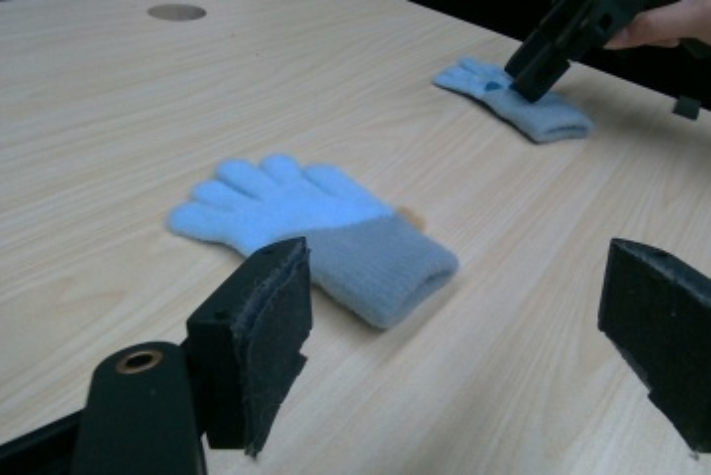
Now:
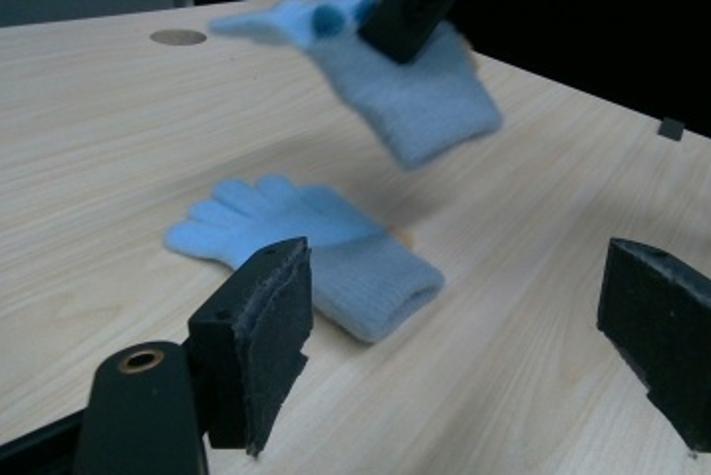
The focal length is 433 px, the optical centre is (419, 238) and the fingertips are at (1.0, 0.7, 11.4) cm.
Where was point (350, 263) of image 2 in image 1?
[361, 245]
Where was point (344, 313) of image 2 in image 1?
[356, 298]
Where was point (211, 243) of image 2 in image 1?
[216, 225]
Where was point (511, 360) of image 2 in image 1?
[528, 346]
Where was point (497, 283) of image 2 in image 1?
[513, 266]
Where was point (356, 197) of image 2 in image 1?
[365, 177]
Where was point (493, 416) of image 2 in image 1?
[511, 404]
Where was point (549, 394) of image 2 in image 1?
[568, 381]
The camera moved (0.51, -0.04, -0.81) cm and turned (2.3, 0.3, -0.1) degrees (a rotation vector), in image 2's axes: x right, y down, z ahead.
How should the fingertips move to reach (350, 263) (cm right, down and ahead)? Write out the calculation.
Same point in image 1: (361, 245)
Lens distortion: small
With the camera's turn undone = (361, 245) rotated by (-2.3, -0.3, 0.1) degrees = (359, 262)
Parallax in x = 359 − 350 = 9 px, too small to triangulate
Depth ≈ 19.6 cm
Right of the camera = (x − centre x) × depth ÷ focal length = (350 − 419) × 19.6 ÷ 433 = -3.1 cm
Down from the camera = (y − centre y) × depth ÷ focal length = (263 − 238) × 19.6 ÷ 433 = 1.1 cm
From the fingertips = (right, down, depth) − fingertips = (-3.1, 1.1, 19.6) − (1.0, 0.7, 11.4) = (-4.1, 0.4, 8.2) cm
Would the fingertips close on that exact spot? no
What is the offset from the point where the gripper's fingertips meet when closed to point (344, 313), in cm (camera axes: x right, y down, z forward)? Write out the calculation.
Same point in image 1: (356, 298)
Lens distortion: small
With the camera's turn undone = (356, 298) rotated by (-2.3, -0.3, 0.1) degrees = (353, 316)
Parallax in x = 353 − 344 = 9 px, too small to triangulate
Depth ≈ 17.5 cm
Right of the camera = (x − centre x) × depth ÷ focal length = (344 − 419) × 17.5 ÷ 433 = -3.0 cm
Down from the camera = (y − centre y) × depth ÷ focal length = (313 − 238) × 17.5 ÷ 433 = 3.0 cm
From the fingertips = (right, down, depth) − fingertips = (-3.0, 3.0, 17.5) − (1.0, 0.7, 11.4) = (-4.0, 2.3, 6.1) cm
Would the fingertips close on that exact spot? no
